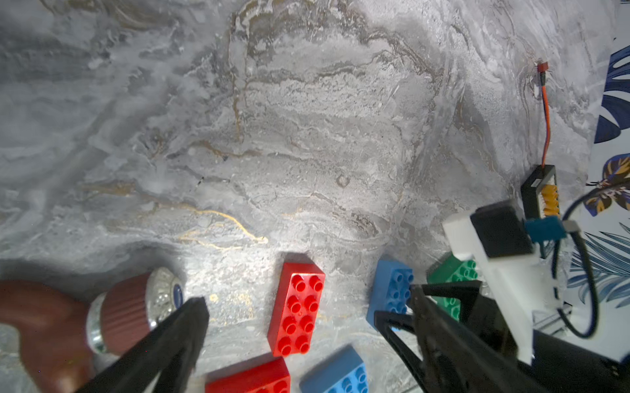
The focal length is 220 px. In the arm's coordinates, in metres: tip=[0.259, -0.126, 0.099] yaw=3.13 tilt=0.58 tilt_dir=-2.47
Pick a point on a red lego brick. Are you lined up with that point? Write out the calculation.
Red lego brick: pixel (300, 287)
Spot straight below the gripper: (259, 242)
Offset right in the picture ≈ 0.027 m
Offset up in the picture ≈ -0.032 m
Picture right, in the arm's axes = (cos(yaw), sin(yaw)) = (cos(3.13), sin(3.13)) = (-1.000, 0.012)
Picture up, in the arm's axes = (-sin(yaw), cos(yaw)) = (-0.012, -1.000)
Move = offset right × picture right + offset up × picture up = 0.027 × (-1.000, 0.012) + (-0.032) × (-0.012, -1.000) = (-0.027, 0.032) m
Target = tip + move = (0.259, -0.126) + (-0.027, 0.032) = (0.232, -0.094) m
Distance to move = √((-0.027)² + 0.032²) = 0.042 m
Lined up (within 0.02 m)? 0.042 ≥ 0.02, so no
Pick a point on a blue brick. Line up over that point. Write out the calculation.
Blue brick: pixel (340, 375)
Spot straight below the gripper: (259, 242)
Offset right in the picture ≈ 0.072 m
Offset up in the picture ≈ -0.131 m
Picture right, in the arm's axes = (cos(yaw), sin(yaw)) = (cos(3.13), sin(3.13)) = (-1.000, 0.012)
Picture up, in the arm's axes = (-sin(yaw), cos(yaw)) = (-0.012, -1.000)
Move = offset right × picture right + offset up × picture up = 0.072 × (-1.000, 0.012) + (-0.131) × (-0.012, -1.000) = (-0.070, 0.132) m
Target = tip + move = (0.259, -0.126) + (-0.070, 0.132) = (0.189, 0.006) m
Distance to move = √((-0.070)² + 0.132²) = 0.149 m
Lined up already (within 0.02 m)? 0.149 ≥ 0.02, so no
